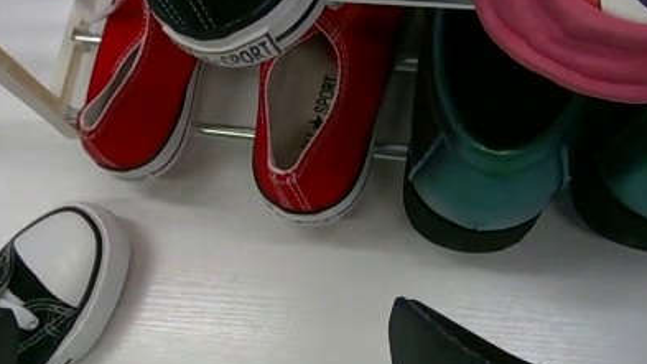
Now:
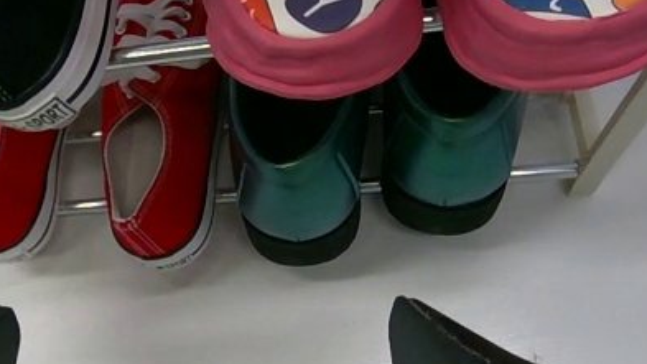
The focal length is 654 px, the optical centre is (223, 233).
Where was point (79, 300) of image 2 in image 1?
[194, 233]
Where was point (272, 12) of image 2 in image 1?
out of view
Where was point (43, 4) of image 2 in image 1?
out of view
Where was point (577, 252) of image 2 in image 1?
out of view
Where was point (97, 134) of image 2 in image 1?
hidden
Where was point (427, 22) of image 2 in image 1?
out of view
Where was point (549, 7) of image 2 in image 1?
out of view
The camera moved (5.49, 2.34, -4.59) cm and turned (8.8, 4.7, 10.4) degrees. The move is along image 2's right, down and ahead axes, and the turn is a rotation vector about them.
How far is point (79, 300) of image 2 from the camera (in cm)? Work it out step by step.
In image 1: (194, 233)
Lens distortion: small
Corrected for the turn = (194, 233) rotated by (-8.8, -4.7, -10.4) degrees = (149, 344)
Shift in x = 149 - 79 = 70 px
Pixels from centre = 149 - 223 = -74 px
Depth = (focal length * move right - pixels from centre * move ahead) / shift = (654 * 5.49 - (-74) * (-4.59)) / 70 = (3590.46 - 339.66) / 70 = 3250.8 / 70 = 46.4 cm
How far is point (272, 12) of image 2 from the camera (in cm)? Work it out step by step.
In image 1: out of view, so can't triangulate
Estimated depth ~ 23.1 cm
